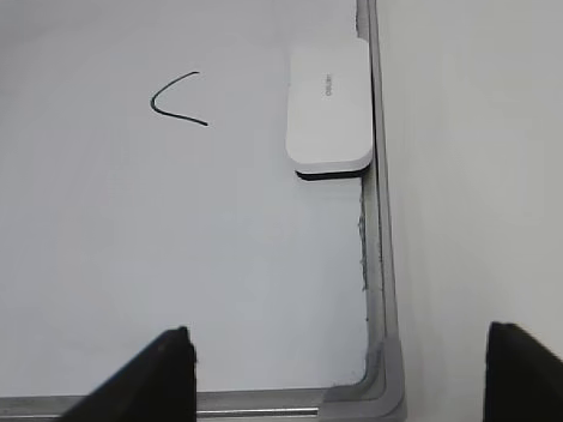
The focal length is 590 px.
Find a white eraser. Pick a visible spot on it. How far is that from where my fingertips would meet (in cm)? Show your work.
Where the fingertips would meet: at (337, 365), depth ≈ 12.1 cm
White eraser: at (331, 137), depth ≈ 42.5 cm
Ahead = object depth - fingertip depth = 42.5 - 12.1 = 30.4 cm
Right of the fingertips ≈ -0.7 cm
Down from the fingertips ≈ -10.1 cm
Straight-line distance = sqrt(ahead^2 + right^2 + down^2) = sqrt(30.4^2 + (-0.7)^2 + (-10.1)^2) = 32.0 cm
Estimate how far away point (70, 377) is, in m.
0.349
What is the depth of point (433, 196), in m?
0.418
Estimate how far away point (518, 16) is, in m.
0.531
